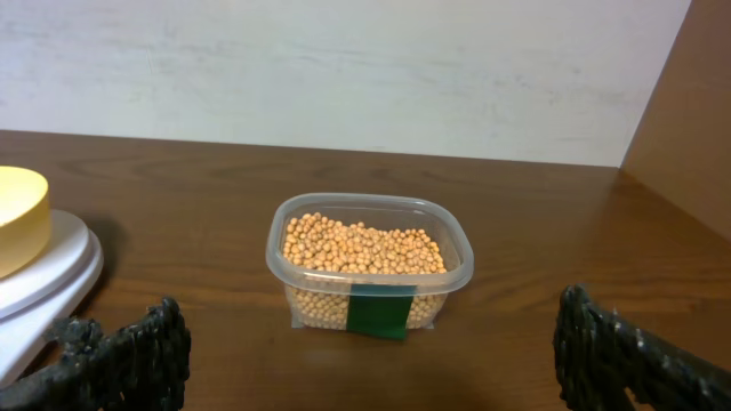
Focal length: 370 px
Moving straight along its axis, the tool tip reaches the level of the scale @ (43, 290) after 14.2 cm.
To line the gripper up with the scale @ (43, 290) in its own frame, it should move 23.1 cm left and 9.7 cm down.
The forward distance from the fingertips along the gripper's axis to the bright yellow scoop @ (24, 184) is 20.2 cm.
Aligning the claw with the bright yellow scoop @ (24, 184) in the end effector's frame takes 27.3 cm left and 3.8 cm down.
